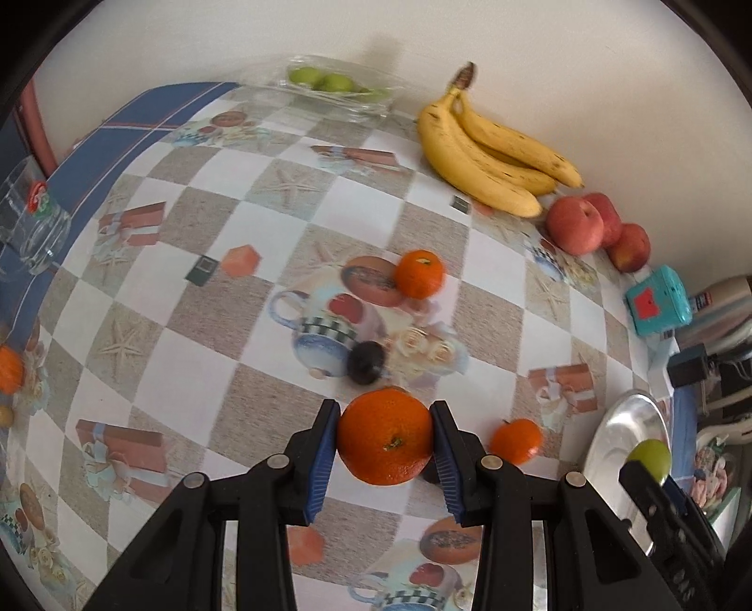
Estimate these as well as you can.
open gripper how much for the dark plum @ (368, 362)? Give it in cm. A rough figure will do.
2 centimetres
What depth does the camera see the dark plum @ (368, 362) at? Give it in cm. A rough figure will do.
17 centimetres
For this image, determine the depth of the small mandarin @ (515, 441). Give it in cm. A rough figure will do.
16 centimetres
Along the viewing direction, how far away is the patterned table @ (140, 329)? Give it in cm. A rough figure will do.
16 centimetres
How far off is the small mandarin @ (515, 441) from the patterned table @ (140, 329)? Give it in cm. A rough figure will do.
27 centimetres
